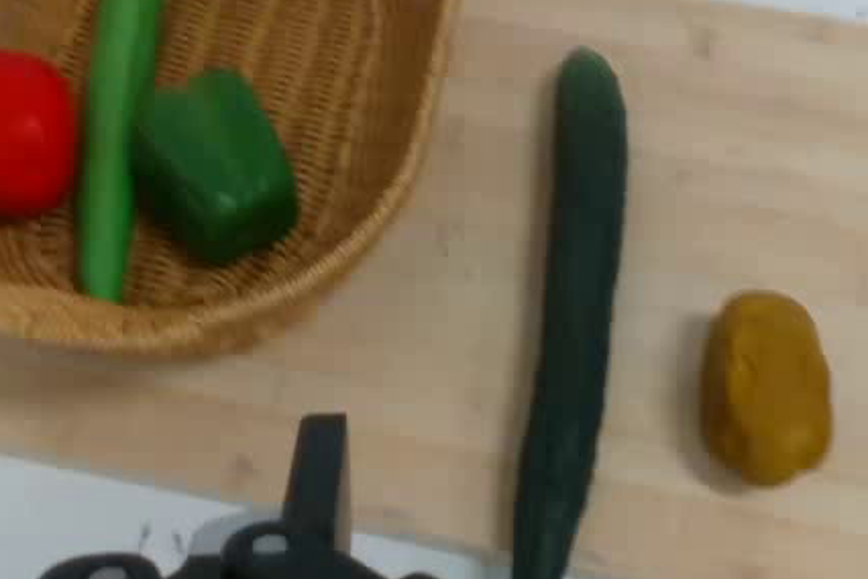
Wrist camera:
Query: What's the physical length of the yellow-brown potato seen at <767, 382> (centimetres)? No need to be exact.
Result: 9 centimetres.
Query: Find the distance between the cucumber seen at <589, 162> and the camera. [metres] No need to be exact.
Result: 0.62 metres.
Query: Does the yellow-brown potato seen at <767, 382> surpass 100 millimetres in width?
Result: Nope.
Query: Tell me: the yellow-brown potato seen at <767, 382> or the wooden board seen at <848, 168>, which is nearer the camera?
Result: The yellow-brown potato.
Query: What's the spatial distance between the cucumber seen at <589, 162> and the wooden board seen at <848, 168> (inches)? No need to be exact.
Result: 6 inches.
